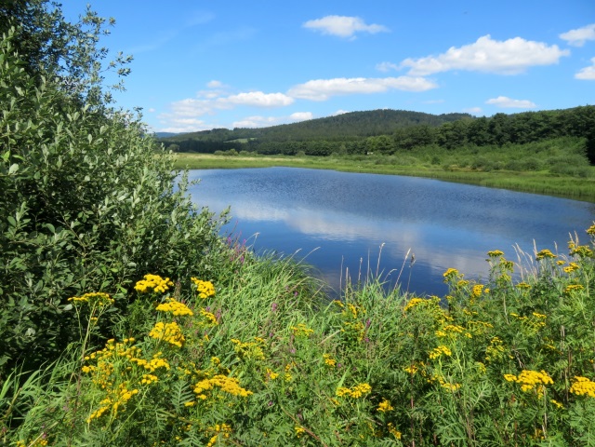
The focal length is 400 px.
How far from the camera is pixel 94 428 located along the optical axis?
2395 mm

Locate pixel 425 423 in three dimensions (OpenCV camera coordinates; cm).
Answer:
(108, 168, 337)

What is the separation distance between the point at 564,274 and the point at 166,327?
8.61 m

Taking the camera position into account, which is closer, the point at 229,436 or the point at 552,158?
the point at 229,436

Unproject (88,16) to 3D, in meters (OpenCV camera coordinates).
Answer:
(-4.04, -4.01, 7.75)

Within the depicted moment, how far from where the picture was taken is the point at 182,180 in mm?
7020

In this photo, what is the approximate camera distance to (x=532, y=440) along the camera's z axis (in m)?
2.48

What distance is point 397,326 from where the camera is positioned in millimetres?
5676

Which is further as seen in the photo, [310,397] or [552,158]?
[552,158]

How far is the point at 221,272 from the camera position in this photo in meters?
6.88

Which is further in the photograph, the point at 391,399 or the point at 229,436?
the point at 391,399

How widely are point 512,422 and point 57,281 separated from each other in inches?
157

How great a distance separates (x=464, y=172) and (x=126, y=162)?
2894 inches

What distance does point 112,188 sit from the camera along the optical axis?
4945 millimetres

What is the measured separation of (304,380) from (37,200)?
364cm

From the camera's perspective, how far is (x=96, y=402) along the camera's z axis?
286 cm

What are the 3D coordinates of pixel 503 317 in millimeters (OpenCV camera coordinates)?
(2400, 1089, 4660)

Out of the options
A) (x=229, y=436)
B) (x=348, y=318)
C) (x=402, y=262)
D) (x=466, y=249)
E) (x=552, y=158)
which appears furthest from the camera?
(x=552, y=158)

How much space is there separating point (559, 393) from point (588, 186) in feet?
172

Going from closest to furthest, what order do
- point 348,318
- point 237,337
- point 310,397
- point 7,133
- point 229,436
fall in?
point 229,436
point 310,397
point 7,133
point 237,337
point 348,318

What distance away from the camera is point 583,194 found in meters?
42.9

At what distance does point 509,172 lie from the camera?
2628 inches

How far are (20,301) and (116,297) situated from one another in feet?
2.86
